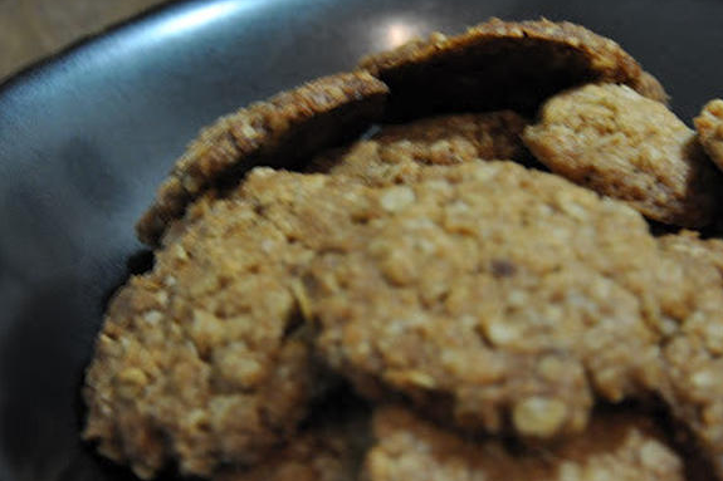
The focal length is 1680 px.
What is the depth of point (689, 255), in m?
0.34
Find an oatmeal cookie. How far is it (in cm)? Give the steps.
Pixel: (496, 300)
Edges: (307, 289), (665, 308)
Size in the image = √((665 - 307)² + (308 - 289)²) = 359 px
Physical size ≈ 6.8 cm
Depth = focal length × physical size / size in the image = 1680 × 6.8 / 359 = 31.8 cm
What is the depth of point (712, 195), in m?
0.35
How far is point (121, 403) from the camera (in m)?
0.34
